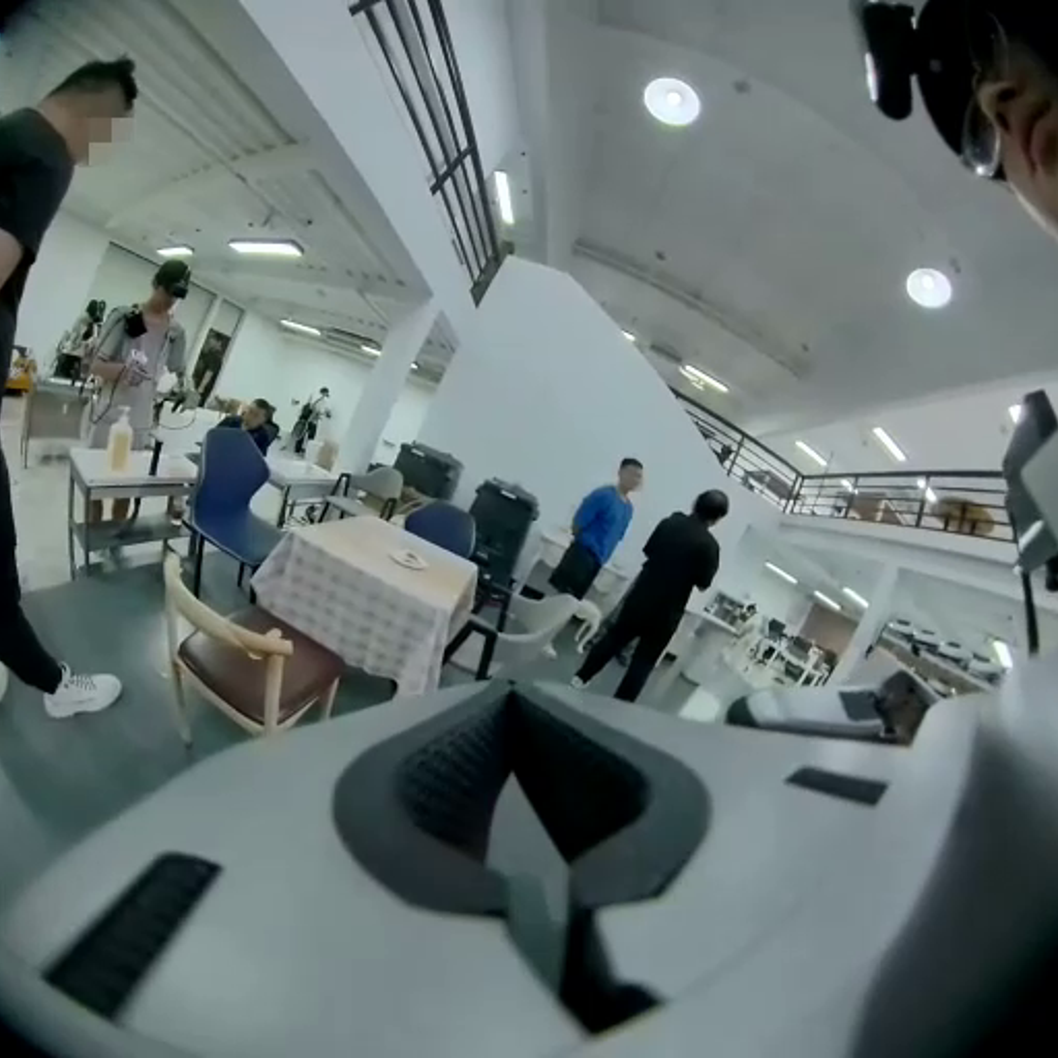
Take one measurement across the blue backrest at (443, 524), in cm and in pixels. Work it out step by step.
Physical span ~ 38.8 cm
Endpoints: (415, 512), (474, 538)
Apparent span = sqrt((474 - 415)**2 + (538 - 512)**2) = 64 px
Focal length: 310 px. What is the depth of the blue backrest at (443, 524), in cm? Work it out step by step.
Depth = focal length * physical span / apparent span = 310 * 38.8 / 64 = 187.9 cm
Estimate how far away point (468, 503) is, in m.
3.410
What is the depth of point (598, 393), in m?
3.212
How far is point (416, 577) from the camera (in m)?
1.089
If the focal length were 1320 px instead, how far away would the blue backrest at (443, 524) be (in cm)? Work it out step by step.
Depth = focal length * physical span / apparent span = 1320 * 38.8 / 64 = 800.2 cm
